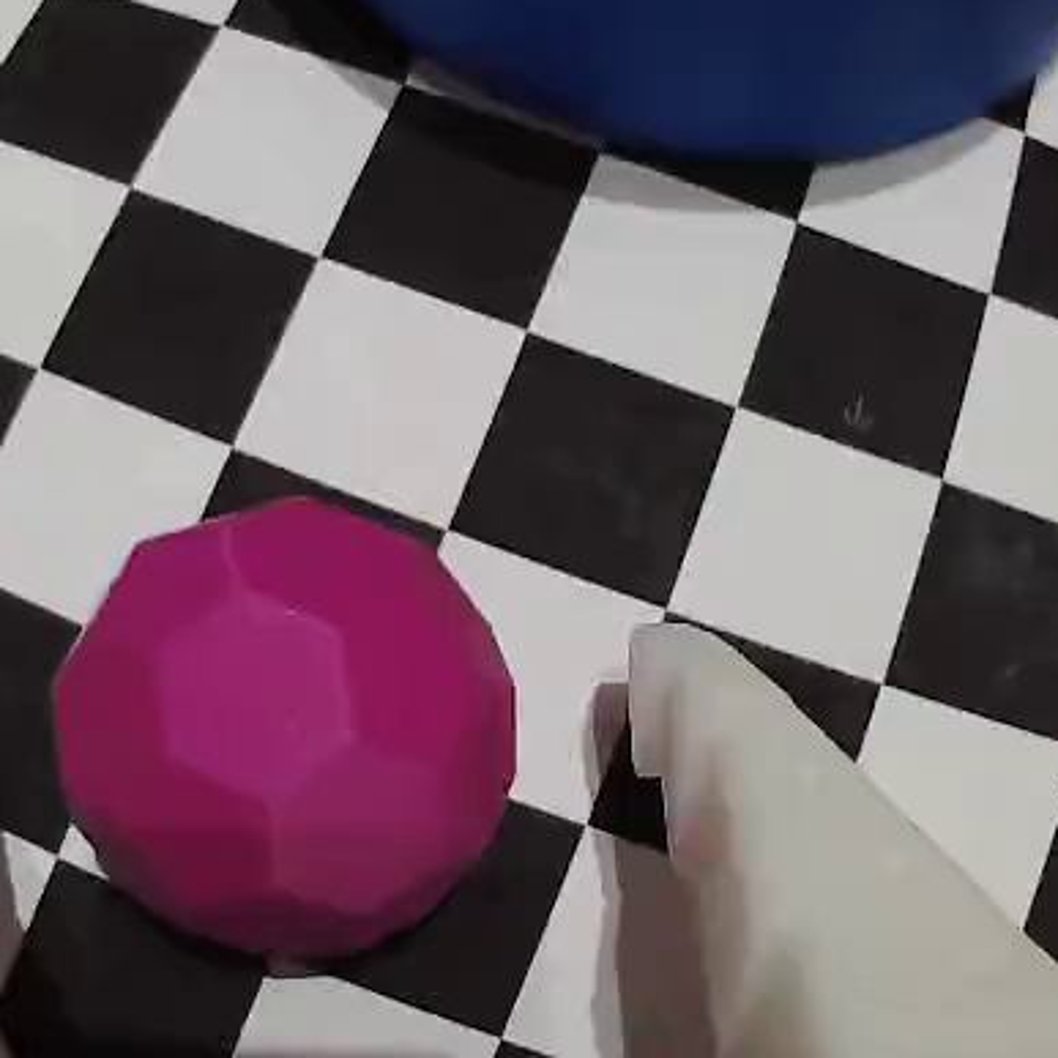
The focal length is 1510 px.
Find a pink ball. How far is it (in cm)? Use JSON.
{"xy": [288, 695], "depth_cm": 9.3}
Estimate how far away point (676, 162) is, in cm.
14.4
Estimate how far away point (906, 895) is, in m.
0.08
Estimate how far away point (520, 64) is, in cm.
13.6
